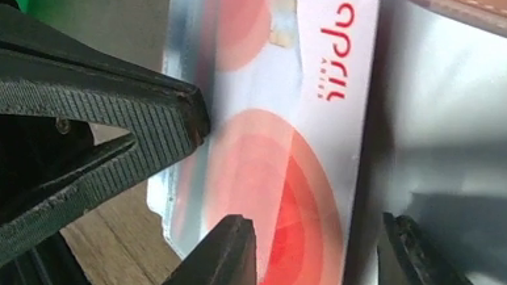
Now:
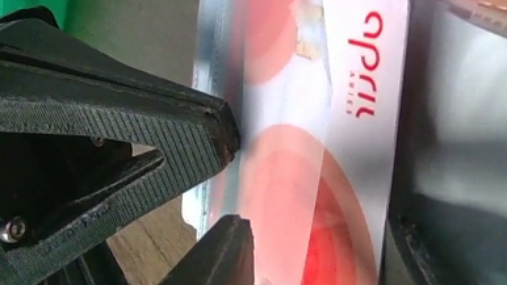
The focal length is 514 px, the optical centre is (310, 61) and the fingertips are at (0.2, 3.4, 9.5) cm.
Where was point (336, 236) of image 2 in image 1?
[305, 213]
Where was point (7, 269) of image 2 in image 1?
out of view
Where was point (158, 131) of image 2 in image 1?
[131, 114]
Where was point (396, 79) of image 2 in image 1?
[366, 65]
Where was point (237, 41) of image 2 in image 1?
[209, 30]
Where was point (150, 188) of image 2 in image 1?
[120, 170]
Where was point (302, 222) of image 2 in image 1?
[271, 202]
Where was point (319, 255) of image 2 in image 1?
[288, 232]
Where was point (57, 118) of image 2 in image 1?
[29, 99]
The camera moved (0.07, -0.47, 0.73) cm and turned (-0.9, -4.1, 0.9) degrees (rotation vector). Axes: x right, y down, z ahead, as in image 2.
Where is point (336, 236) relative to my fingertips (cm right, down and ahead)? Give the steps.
Same point in image 1: (305, 213)
Lens distortion: small
Corrected for the turn = (305, 213) rotated by (0.9, 4.1, -0.9) degrees = (344, 204)
Shift in y = 204 - 236 = -32 px
Pixels from centre = 204 - 61 = 143 px
Depth = (focal length * move down - pixels from centre * move ahead) / shift = (514 * (-0.47) - 143 * 0.73) / (-32) = (-241.58 - 104.39) / (-32) = -345.97 / (-32) = 10.8 cm
Right of the camera = (x - centre x) * depth / focal length = (336 - 310) * 10.8 / 514 = 0.5 cm
Down from the camera = (y - centre y) * depth / focal length = (236 - 61) * 10.8 / 514 = 3.7 cm
Offset = (right, down, depth) - fingertips = (0.5, 3.7, 10.8) - (0.2, 3.4, 9.5) = (0.3, 0.3, 1.3) cm
Would the fingertips close on that exact spot? maybe
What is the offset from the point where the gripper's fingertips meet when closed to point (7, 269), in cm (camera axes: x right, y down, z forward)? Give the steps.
Same point in image 1: out of view, so can't triangulate
Estimated depth ≈ 13.6 cm
Right of the camera = (x - centre x) * depth / focal length = (7 - 310) * 13.6 / 514 = -8.0 cm
Down from the camera = (y - centre y) * depth / focal length = (269 - 61) * 13.6 / 514 = 5.5 cm
Offset = (right, down, depth) - fingertips = (-8.0, 5.5, 13.6) - (0.2, 3.4, 9.5) = (-8.2, 2.1, 4.1) cm
Would the fingertips close on that exact spot? no
